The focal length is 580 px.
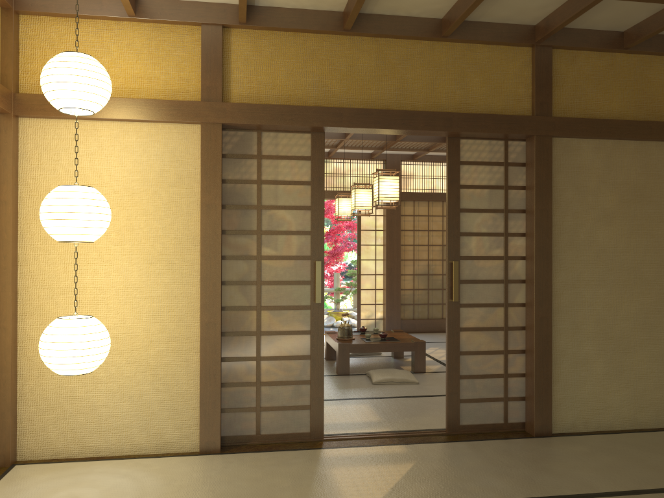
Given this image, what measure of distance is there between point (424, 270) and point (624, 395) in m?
5.42

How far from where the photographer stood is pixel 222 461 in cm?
370

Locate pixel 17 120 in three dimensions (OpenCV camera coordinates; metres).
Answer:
(-2.03, -0.83, 3.72)

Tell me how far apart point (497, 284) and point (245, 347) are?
196cm

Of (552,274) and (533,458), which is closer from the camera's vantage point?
(533,458)

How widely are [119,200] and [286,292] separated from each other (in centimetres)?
130

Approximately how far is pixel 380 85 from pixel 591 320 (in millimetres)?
2376

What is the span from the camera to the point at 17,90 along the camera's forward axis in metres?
3.71

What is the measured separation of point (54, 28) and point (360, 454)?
347 cm

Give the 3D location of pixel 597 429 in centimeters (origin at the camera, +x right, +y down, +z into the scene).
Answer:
(203, 138, 439)

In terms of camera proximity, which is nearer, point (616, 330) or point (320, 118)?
point (320, 118)

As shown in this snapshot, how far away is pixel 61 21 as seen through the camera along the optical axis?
12.4ft

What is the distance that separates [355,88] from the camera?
410 cm

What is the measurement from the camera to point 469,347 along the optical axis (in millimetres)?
4362

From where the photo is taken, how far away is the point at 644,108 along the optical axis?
446 cm

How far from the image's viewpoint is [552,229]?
4.28 m

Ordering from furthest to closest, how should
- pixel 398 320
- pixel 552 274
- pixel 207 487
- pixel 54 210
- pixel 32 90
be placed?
pixel 398 320 > pixel 552 274 > pixel 32 90 > pixel 207 487 > pixel 54 210

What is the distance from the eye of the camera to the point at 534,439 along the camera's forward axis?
414cm

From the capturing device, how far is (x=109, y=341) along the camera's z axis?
3.17m

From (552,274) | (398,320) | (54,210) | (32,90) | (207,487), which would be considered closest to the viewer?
(54,210)

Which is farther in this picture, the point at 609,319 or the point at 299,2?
the point at 609,319

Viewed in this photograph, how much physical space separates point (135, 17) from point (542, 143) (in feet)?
9.81

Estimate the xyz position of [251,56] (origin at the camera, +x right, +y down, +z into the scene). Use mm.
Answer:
(-559, -1331, 3980)
